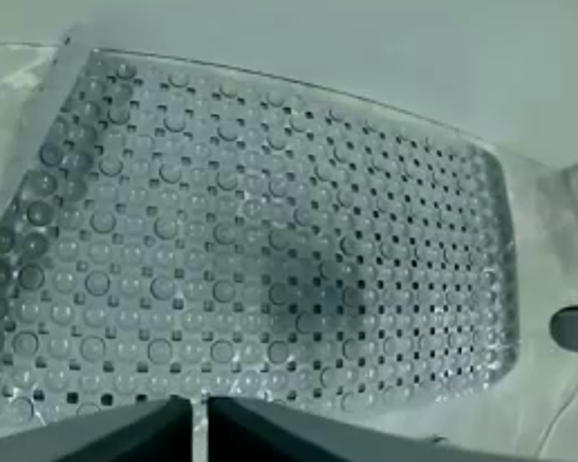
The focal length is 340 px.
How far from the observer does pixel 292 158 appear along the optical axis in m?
0.366

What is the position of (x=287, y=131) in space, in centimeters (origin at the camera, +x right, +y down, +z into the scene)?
(0.1, -11.1, 37.2)

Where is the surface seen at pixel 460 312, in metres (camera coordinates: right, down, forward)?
(0.232, 0.107, 0.443)

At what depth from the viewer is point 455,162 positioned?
19.97 inches

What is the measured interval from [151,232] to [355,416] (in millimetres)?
280

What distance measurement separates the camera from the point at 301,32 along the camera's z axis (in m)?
0.317

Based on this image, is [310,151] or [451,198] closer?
[310,151]

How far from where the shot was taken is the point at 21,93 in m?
0.245

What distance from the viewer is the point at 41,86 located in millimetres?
250

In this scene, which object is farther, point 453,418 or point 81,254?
point 453,418

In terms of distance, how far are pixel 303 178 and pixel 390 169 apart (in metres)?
0.136

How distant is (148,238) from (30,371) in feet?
0.491

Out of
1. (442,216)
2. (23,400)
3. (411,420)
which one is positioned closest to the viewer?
(23,400)

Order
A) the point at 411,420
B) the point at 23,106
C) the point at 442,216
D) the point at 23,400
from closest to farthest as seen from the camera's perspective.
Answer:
the point at 23,400 → the point at 23,106 → the point at 411,420 → the point at 442,216

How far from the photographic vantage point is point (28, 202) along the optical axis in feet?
0.710

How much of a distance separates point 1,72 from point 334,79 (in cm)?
37.4

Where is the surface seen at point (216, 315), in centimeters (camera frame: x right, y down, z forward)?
(-6.3, 7.5, 28.7)

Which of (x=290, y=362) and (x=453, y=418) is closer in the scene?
(x=290, y=362)

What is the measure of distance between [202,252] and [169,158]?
96mm

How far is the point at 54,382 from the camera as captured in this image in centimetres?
20.7

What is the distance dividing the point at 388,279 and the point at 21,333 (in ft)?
1.227

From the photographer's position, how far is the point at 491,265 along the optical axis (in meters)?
0.489

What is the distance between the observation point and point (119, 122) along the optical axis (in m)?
0.281
